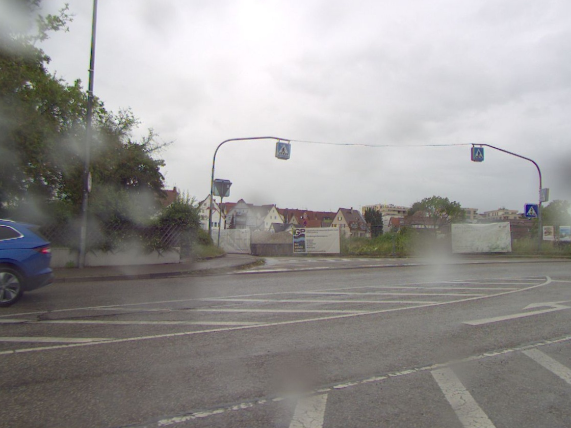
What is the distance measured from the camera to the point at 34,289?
912 cm

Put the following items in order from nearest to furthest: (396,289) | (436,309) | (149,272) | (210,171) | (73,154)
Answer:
(436,309)
(396,289)
(149,272)
(73,154)
(210,171)

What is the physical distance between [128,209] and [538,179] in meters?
25.0

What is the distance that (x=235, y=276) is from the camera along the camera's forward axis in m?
13.8

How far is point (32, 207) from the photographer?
18.4m

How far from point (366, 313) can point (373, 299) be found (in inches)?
67.6

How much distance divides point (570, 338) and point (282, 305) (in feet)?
14.7

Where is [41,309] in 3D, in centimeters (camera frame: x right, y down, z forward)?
(-460, 173, 906)

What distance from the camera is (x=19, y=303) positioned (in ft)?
28.8

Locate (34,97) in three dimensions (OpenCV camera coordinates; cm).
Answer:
(-787, -351, 1517)

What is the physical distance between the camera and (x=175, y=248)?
55.9 feet

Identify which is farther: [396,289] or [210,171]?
[210,171]

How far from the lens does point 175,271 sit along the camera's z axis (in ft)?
47.1

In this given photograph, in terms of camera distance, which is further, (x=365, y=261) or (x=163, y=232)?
(x=365, y=261)

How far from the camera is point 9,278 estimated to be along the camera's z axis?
29.0 ft

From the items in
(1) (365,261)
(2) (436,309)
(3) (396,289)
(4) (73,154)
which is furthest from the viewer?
(1) (365,261)

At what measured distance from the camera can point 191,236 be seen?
18.0 meters

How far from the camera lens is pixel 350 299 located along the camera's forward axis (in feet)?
34.0

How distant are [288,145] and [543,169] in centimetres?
1657

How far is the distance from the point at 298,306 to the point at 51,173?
10.3m

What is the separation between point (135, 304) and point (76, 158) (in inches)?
363

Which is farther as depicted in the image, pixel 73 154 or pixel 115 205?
pixel 115 205

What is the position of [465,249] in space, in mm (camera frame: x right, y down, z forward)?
(11278, 2169, 32834)
